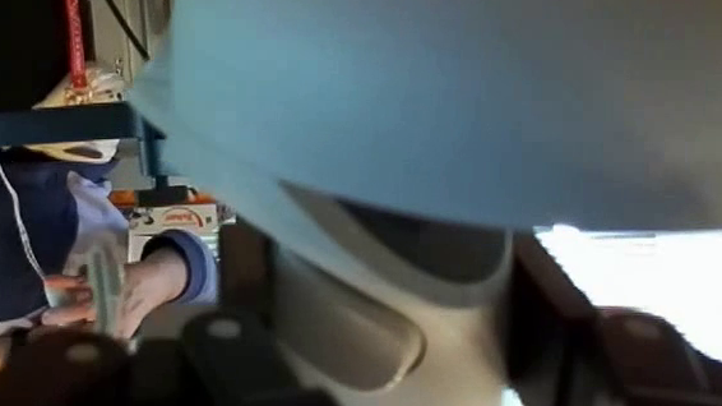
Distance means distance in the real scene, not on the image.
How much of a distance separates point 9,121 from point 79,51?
498 millimetres

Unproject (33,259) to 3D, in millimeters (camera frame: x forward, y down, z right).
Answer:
(1056, 68, -383)

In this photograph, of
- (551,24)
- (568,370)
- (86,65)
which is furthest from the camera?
(86,65)

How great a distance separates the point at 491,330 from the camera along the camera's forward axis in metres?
0.149

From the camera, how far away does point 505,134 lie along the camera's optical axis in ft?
0.341

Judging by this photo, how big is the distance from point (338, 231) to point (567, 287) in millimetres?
39

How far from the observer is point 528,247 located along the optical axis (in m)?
0.158

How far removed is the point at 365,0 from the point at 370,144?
1.6 cm

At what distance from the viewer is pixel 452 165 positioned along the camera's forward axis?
0.106 meters

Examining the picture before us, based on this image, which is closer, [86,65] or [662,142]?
[662,142]

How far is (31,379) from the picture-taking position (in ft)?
0.349

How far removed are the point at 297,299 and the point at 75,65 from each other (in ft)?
3.353

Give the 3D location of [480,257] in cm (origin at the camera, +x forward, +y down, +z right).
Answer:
(14.4, 0.8, 1.7)

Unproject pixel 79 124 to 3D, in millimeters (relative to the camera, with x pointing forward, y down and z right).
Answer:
(616, -53, -191)

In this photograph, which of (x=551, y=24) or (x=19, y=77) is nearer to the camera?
(x=551, y=24)

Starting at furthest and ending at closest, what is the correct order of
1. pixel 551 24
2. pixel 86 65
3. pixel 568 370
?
pixel 86 65 → pixel 568 370 → pixel 551 24

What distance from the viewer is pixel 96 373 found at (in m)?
0.109

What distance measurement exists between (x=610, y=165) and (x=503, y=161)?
0.011 metres

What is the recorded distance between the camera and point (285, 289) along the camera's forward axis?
0.460 feet

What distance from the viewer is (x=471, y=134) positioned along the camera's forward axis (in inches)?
4.12

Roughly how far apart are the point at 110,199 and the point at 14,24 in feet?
0.983

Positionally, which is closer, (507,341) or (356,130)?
(356,130)

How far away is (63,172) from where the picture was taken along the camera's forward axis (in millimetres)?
1122
